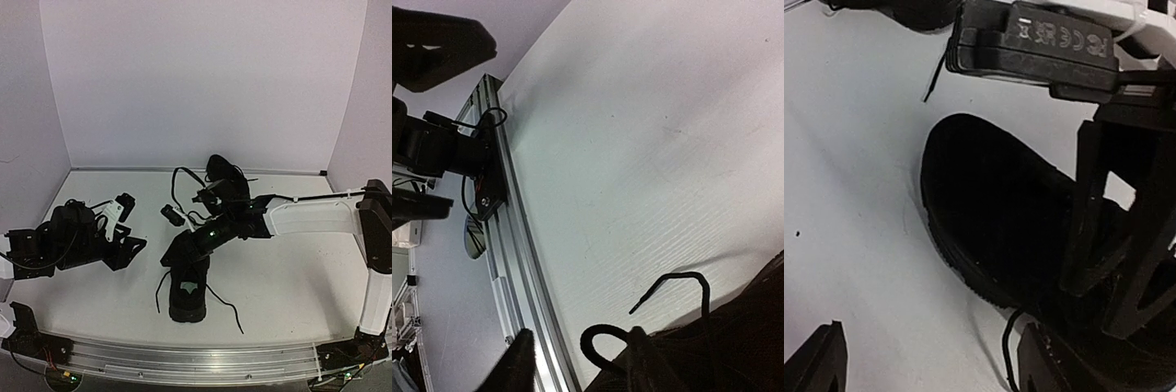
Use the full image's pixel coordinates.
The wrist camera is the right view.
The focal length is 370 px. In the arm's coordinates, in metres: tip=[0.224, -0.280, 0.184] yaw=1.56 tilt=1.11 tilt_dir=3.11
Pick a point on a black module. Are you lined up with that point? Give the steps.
Black module: at (1035, 36)
Going straight down, the gripper lands at: (930, 377)
Gap right in the picture ≈ 0.026 m
Gap up in the picture ≈ 0.070 m
Picture right, in the arm's axes = (cos(yaw), sin(yaw)) = (cos(1.56), sin(1.56)) = (0.011, 1.000)
Picture up, in the arm's axes = (-sin(yaw), cos(yaw)) = (-1.000, 0.011)
Move = gap right * picture right + gap up * picture up = 0.026 * (0.011, 1.000) + 0.070 * (-1.000, 0.011) = (-0.070, 0.027) m
New position = tip + move = (0.224, -0.280) + (-0.070, 0.027) = (0.154, -0.253) m
Distance to move = sqrt((-0.070)^2 + 0.027^2) = 0.075 m
Lined up (within 0.02 m)? 0.075 >= 0.02, so no
